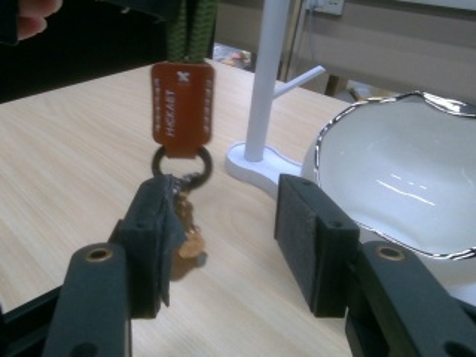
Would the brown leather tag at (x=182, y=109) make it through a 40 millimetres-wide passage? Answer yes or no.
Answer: yes
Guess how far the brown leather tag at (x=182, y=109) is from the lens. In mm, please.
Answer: 127 millimetres
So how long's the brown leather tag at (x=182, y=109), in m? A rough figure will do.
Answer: 0.04 metres
